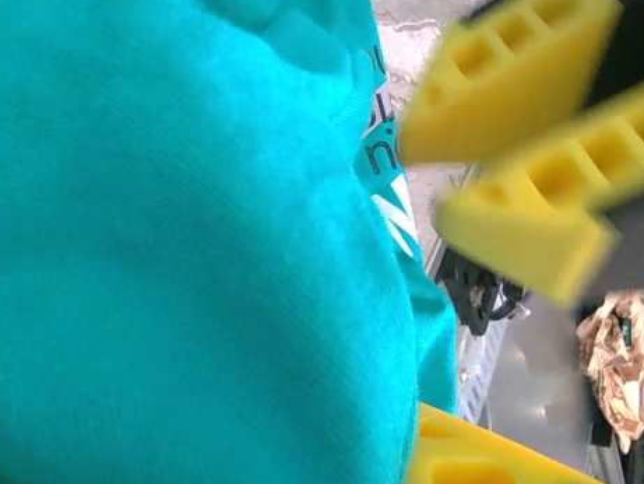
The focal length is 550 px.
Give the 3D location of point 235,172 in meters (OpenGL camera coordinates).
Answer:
(-0.010, 0.008, -0.063)

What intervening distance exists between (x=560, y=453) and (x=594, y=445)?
17.4 cm

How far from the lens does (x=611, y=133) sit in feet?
0.364

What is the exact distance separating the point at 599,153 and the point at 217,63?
8.5 centimetres

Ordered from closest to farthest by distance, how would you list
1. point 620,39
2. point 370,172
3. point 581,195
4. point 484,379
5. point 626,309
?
point 581,195 → point 620,39 → point 370,172 → point 484,379 → point 626,309

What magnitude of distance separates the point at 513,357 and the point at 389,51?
278 mm

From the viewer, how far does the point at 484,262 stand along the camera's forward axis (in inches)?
5.14

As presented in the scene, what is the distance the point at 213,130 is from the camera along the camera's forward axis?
0.215 feet

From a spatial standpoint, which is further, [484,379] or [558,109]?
[484,379]

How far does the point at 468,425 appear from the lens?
8.0 centimetres

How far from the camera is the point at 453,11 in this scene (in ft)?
1.120

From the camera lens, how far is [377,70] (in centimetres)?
23.8

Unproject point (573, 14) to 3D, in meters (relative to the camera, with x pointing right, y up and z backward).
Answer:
(0.063, 0.057, -0.130)

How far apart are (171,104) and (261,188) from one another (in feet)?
0.054

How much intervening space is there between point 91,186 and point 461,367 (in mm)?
316

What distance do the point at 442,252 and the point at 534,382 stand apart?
9.20 inches

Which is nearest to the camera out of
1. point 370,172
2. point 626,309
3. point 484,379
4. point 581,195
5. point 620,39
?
point 581,195

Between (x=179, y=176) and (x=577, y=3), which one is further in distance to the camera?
(x=577, y=3)

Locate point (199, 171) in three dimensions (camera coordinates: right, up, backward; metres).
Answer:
(-0.014, 0.008, -0.063)

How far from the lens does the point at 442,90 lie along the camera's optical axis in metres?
0.136

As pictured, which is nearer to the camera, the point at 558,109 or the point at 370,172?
the point at 558,109

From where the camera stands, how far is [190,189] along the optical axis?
0.205ft

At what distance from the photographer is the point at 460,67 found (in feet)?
0.461
